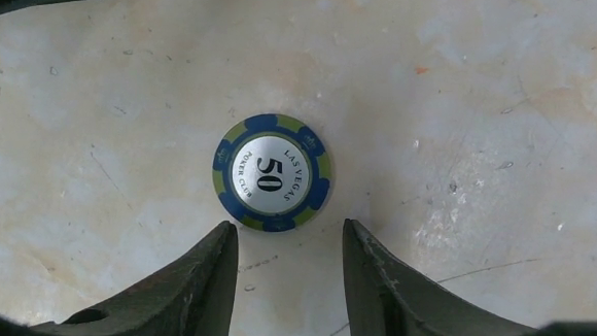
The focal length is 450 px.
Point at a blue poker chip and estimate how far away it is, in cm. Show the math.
Location: (273, 165)
Opposite edges: (212, 172), (330, 172)
Apparent size = 330 - 212 = 118 px
True size ≈ 4.1 cm
Depth = focal length · true size / apparent size = 450 · 4.1 / 118 = 15.6 cm
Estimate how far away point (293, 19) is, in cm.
14.4
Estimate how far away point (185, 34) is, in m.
0.15
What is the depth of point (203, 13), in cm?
14.7
